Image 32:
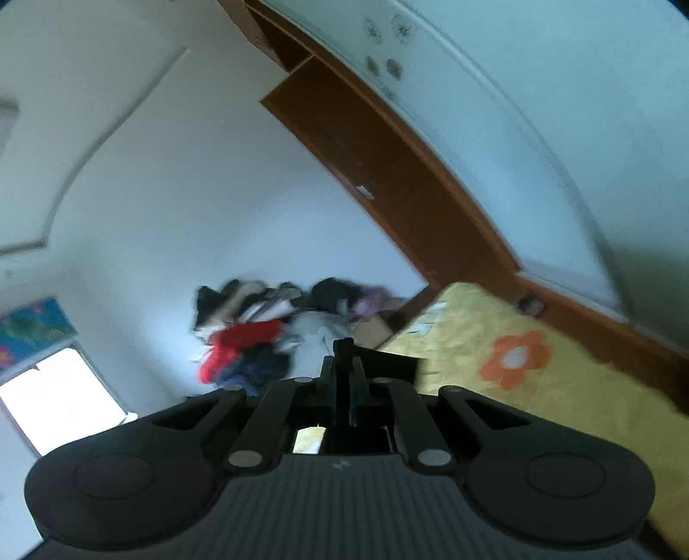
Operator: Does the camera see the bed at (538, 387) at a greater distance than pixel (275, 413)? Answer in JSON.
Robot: {"value": true}
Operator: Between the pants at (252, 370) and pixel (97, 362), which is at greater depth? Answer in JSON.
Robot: {"value": "pixel (97, 362)"}
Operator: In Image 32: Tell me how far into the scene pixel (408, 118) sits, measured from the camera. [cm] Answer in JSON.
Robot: {"value_cm": 119}
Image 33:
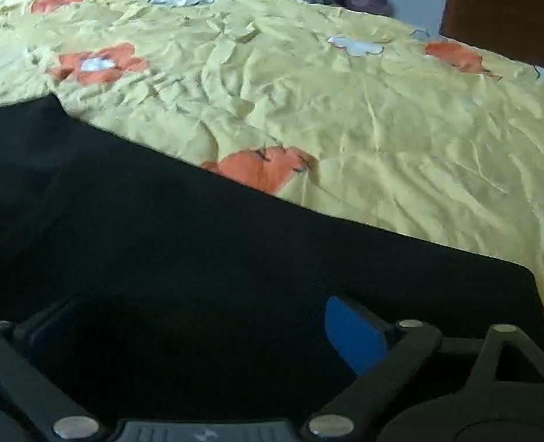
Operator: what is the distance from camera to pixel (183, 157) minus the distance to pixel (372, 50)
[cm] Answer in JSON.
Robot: {"value_cm": -21}
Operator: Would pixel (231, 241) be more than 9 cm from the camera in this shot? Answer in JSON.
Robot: {"value": true}
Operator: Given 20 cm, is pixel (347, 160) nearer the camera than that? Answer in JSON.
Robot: {"value": false}
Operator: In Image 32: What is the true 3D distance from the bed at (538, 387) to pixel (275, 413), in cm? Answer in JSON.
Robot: {"value_cm": 30}
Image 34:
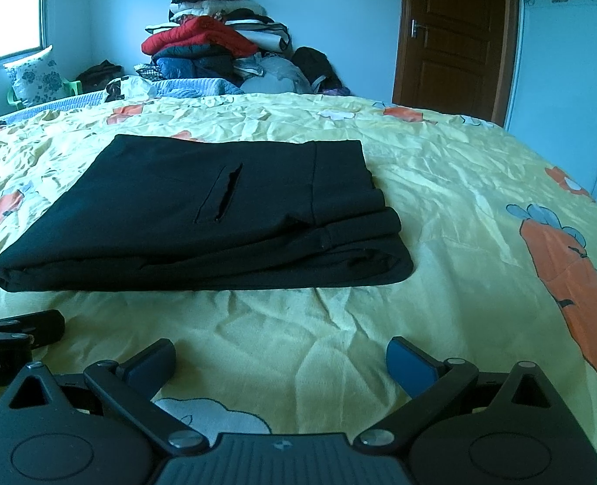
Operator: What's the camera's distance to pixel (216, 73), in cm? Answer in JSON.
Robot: {"value_cm": 167}
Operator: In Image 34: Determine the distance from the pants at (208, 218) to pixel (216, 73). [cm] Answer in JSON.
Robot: {"value_cm": 180}
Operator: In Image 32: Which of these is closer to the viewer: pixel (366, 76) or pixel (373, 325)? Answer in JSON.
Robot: {"value": "pixel (366, 76)"}
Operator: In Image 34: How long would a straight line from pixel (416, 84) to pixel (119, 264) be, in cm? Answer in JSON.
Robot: {"value_cm": 253}
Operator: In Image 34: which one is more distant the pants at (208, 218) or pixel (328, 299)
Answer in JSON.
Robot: {"value": "pants at (208, 218)"}
